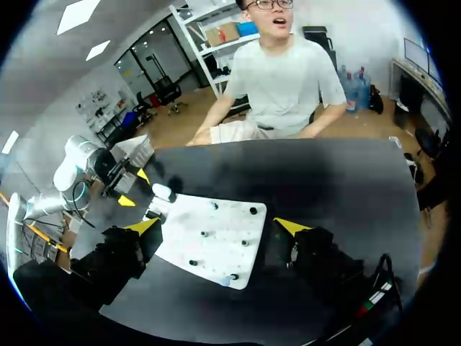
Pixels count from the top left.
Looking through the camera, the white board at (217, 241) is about 25.3 cm away.
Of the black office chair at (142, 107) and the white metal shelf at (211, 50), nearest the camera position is the white metal shelf.
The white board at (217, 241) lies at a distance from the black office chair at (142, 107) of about 435.9 cm.
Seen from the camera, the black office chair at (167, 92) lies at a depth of 277.6 cm.
